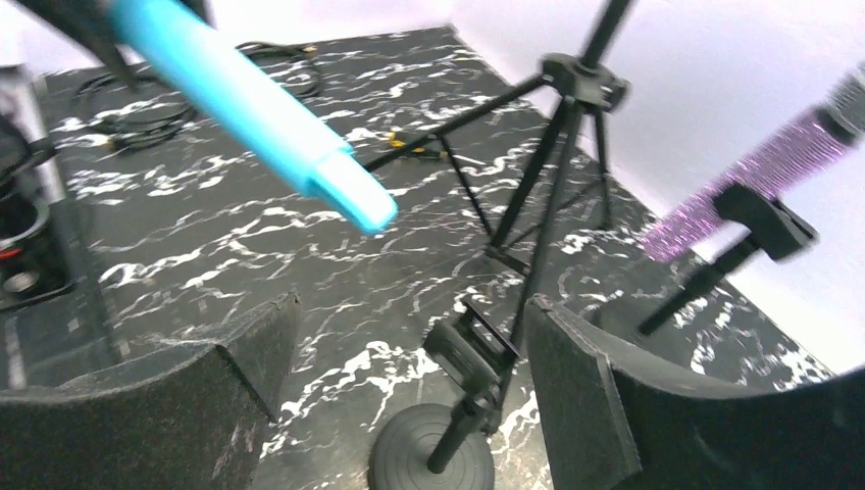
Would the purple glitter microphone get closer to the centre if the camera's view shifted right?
yes
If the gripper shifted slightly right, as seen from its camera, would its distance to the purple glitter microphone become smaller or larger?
smaller
